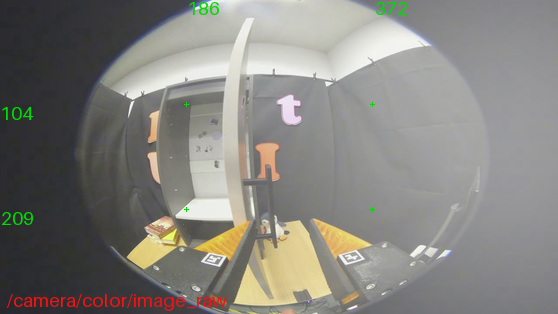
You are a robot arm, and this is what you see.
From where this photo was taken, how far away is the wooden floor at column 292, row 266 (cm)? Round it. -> Around 50 cm.
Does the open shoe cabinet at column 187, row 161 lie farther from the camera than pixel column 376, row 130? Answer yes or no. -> No.
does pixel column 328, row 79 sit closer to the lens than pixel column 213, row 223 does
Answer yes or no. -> No.
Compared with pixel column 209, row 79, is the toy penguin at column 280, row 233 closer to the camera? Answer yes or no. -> No.
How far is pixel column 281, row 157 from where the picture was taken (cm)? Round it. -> Around 104 cm.
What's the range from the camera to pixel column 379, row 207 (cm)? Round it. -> Around 76 cm.
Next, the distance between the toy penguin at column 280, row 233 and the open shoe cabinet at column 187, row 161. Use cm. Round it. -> Around 70 cm.
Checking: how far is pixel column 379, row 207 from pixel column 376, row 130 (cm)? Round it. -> Around 60 cm.
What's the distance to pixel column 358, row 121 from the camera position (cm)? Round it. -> Around 91 cm.
